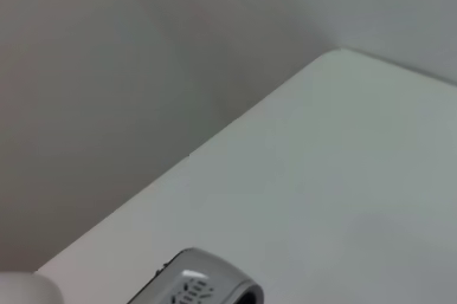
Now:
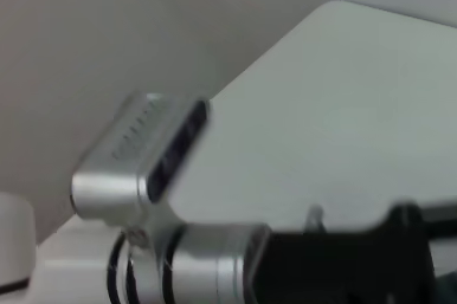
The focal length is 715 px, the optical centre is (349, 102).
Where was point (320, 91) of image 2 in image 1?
[324, 140]
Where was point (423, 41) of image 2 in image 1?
[427, 97]
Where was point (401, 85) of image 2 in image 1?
[405, 140]
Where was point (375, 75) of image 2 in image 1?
[380, 127]
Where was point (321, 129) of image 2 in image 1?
[325, 178]
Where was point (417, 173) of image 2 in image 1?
[420, 229]
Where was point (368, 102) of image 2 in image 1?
[372, 154]
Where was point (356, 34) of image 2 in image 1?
[361, 85]
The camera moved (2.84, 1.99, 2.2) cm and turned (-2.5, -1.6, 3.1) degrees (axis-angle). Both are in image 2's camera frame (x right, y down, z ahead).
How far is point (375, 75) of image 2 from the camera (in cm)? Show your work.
Same point in image 1: (380, 127)
Lens distortion: small
Corrected for the turn = (380, 127) rotated by (2.5, 1.6, -3.1) degrees = (400, 94)
Shift in x = 400 - 375 = 25 px
Pixels from centre = 400 - 349 = 51 px
Depth = (focal length × move right - pixels from centre × move ahead) / shift = (715 × 2.84 - 51 × 2.2) / 25 = (2030.6 - 112.2) / 25 = 1918.4 / 25 = 76.7 cm
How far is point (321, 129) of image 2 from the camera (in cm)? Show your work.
Same point in image 1: (325, 178)
Lens distortion: small
Corrected for the turn = (325, 178) rotated by (2.5, 1.6, -3.1) degrees = (348, 147)
Shift in x = 348 - 321 = 27 px
Pixels from centre = 348 - 349 = -1 px
Depth = (focal length × move right - pixels from centre × move ahead) / shift = (715 × 2.84 - (-1) × 2.2) / 27 = (2030.6 - (-2.2)) / 27 = 2032.8 / 27 = 75.3 cm
